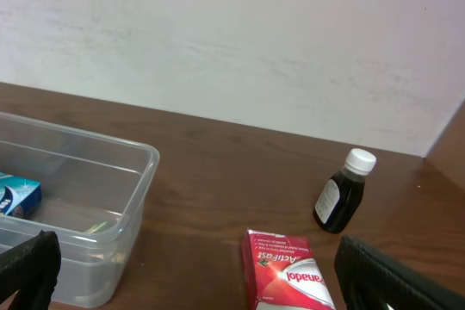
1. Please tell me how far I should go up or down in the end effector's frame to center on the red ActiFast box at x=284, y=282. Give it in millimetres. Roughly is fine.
down by 136
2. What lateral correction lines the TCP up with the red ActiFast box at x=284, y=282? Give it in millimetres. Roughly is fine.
right by 77
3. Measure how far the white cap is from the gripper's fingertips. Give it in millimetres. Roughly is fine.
302
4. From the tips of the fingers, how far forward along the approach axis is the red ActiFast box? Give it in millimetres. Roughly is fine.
106
